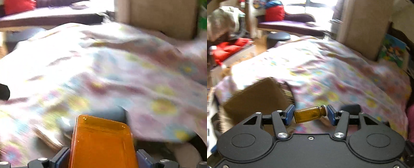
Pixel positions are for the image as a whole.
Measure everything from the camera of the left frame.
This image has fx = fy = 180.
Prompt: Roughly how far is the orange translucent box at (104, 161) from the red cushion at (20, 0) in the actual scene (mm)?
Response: 2289 mm.

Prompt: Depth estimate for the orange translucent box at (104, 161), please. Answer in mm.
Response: 116 mm.

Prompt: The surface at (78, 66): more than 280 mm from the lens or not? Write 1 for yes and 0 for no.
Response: 1

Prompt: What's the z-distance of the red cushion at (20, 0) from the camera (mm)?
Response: 1853 mm.

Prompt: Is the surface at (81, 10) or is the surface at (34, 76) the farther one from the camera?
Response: The surface at (81, 10).

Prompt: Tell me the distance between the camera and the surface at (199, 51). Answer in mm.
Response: 528 mm.

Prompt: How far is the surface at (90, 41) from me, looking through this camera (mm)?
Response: 719 mm.

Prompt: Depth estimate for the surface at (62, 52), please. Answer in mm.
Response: 654 mm.

